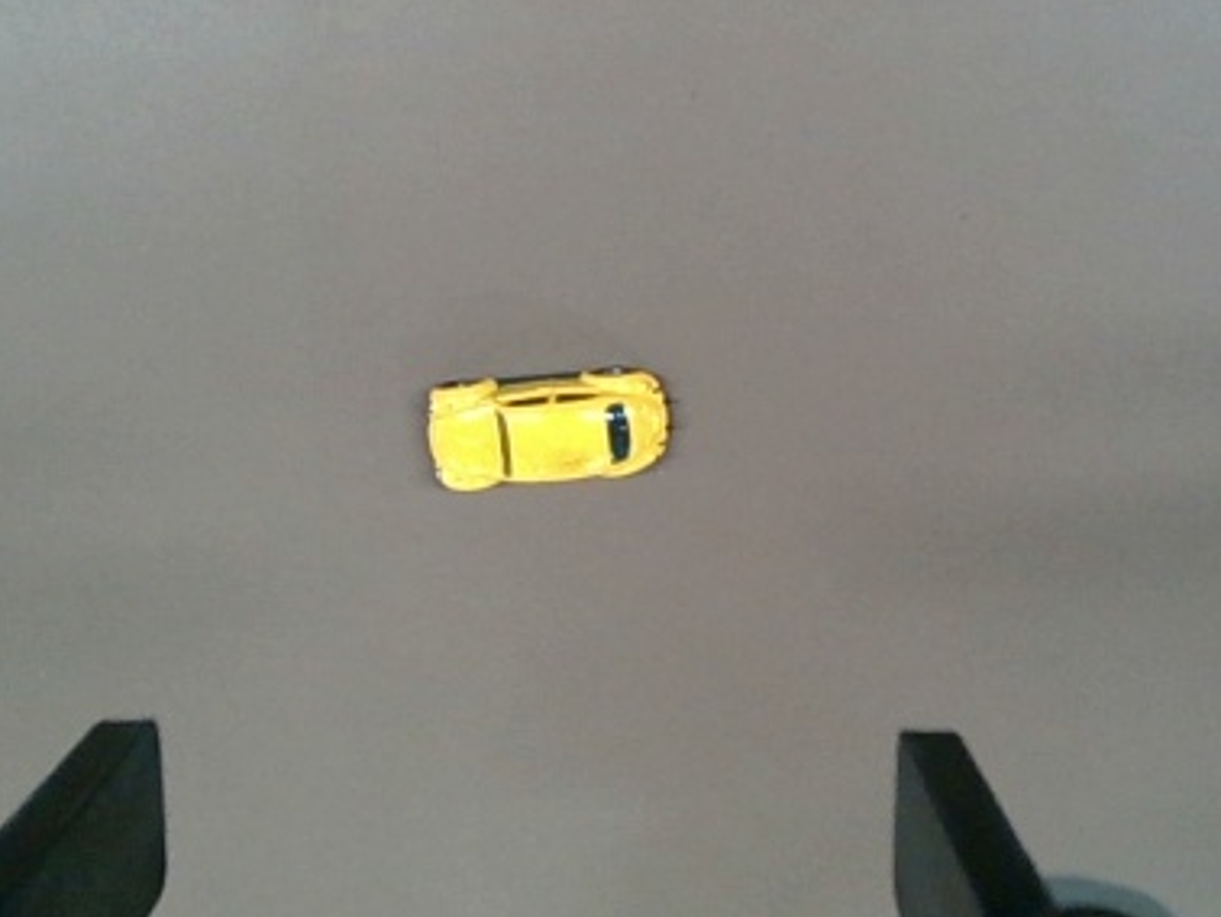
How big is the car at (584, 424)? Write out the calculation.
Real size ≈ 10.4 cm
Opposite edges: (431, 438), (669, 417)
Apparent size = √((669 - 431)² + (438 - 417)²) = 239 px
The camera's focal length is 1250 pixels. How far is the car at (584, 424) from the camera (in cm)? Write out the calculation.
Depth = focal length · real size / apparent size = 1250 · 10.4 / 239 = 54.4 cm
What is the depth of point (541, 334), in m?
0.560
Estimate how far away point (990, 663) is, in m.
0.576
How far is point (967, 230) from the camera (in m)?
0.544
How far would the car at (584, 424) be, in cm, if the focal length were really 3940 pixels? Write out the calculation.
Depth = focal length · real size / apparent size = 3940 · 10.4 / 239 = 171.4 cm
